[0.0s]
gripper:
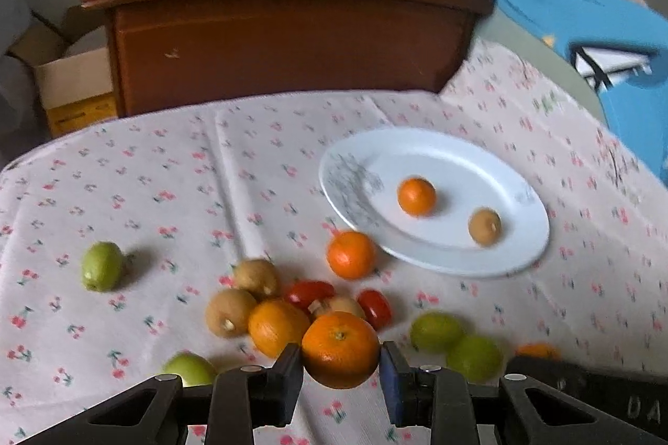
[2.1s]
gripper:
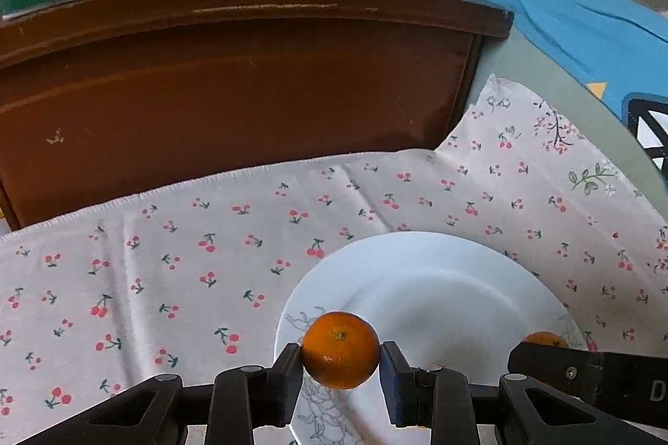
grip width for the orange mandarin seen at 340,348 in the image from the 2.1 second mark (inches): 1.2
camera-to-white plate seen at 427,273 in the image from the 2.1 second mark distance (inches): 10.5
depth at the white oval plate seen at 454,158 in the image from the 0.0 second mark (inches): 14.8
